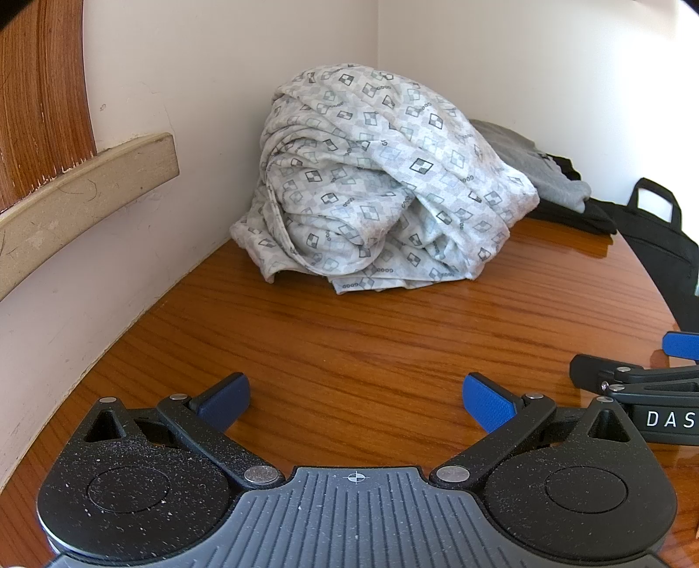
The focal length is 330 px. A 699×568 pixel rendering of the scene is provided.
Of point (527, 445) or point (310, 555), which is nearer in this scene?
point (310, 555)

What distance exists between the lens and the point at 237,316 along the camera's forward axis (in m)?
0.20

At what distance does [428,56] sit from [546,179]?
0.40m

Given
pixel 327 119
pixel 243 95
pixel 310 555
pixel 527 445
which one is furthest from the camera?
pixel 243 95

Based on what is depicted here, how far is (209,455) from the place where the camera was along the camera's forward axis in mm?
67

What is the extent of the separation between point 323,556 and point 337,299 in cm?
18.6

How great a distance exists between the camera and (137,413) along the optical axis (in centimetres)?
8.4

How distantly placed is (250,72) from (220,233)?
0.512 ft

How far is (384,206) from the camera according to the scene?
20.6cm

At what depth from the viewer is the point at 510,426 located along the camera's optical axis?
0.258 ft

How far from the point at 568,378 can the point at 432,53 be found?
63.7 centimetres

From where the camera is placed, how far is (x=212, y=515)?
0.153 ft

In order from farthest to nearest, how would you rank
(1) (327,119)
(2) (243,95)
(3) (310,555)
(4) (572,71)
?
(4) (572,71)
(2) (243,95)
(1) (327,119)
(3) (310,555)

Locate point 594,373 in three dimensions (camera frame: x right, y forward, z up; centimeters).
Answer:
(12.0, 13.4, -3.7)

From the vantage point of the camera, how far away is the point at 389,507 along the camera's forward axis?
0.05 meters

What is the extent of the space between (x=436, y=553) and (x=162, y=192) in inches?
9.66

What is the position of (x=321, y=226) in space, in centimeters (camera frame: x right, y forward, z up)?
(-2.3, 20.9, 4.7)

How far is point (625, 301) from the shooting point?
0.21 meters

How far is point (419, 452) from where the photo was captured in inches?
5.33

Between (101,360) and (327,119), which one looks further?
(327,119)

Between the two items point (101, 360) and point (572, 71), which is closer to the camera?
point (101, 360)

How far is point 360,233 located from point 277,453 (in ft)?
0.44

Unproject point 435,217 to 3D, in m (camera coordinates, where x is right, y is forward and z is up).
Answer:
(0.050, 0.208, 0.054)
